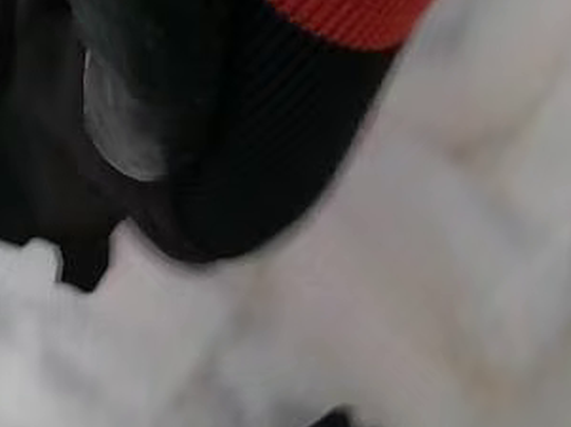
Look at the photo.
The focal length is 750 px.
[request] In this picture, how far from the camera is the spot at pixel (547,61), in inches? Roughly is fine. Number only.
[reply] 26
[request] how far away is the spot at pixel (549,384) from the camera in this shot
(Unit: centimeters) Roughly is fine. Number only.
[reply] 74
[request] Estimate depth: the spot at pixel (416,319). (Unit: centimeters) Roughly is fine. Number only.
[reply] 69
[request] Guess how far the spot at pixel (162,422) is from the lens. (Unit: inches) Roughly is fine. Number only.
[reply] 26
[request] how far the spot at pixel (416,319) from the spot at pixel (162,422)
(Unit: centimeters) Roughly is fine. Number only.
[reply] 24
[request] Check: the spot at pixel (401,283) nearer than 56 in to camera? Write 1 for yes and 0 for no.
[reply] 1
